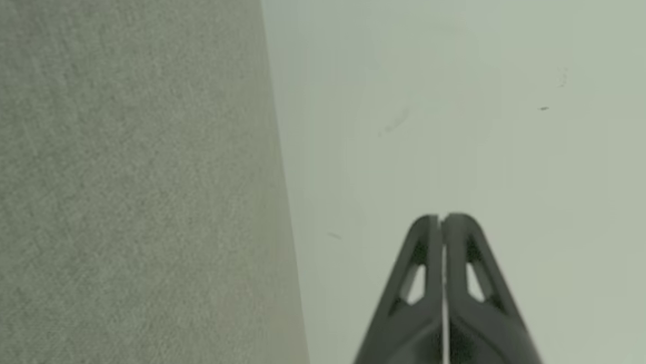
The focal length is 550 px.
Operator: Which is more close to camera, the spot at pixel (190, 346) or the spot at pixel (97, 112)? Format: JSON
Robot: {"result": "spot at pixel (97, 112)"}
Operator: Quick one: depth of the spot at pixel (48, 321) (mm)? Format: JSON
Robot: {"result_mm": 182}
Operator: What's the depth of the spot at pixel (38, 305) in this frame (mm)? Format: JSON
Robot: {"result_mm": 177}
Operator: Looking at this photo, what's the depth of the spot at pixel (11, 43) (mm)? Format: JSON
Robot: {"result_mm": 161}
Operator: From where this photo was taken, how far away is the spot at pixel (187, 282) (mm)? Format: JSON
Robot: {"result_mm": 260}
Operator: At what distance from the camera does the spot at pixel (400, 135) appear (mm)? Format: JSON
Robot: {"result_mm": 594}
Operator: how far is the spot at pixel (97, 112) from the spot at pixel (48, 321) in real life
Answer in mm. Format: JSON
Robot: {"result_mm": 66}
